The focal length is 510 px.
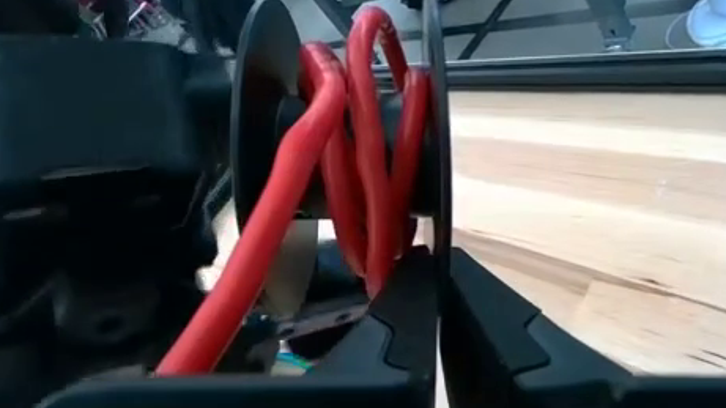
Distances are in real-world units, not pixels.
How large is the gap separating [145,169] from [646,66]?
337mm

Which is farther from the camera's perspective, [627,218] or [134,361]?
[627,218]

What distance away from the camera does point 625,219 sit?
298mm

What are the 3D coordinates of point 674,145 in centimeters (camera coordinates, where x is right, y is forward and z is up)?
(19.6, 30.5, 3.7)

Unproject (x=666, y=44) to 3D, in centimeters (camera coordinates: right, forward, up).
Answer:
(88.8, 140.3, 46.4)

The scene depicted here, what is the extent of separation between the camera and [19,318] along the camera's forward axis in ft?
0.439

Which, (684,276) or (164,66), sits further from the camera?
(684,276)

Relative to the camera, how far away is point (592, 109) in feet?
1.205

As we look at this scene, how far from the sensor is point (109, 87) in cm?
12.1

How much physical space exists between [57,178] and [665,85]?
36.0cm

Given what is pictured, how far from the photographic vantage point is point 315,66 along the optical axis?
4.58 inches

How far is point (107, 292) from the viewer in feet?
0.473

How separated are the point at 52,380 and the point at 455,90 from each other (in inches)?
17.07

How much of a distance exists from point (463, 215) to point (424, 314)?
0.325 meters

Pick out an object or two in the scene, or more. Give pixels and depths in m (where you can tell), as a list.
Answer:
- black spool (260, 136): 0.112 m
- red cord (363, 136)

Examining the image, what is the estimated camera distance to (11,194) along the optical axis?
0.373 ft

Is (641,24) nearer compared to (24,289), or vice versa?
(24,289)

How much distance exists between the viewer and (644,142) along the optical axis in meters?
0.321
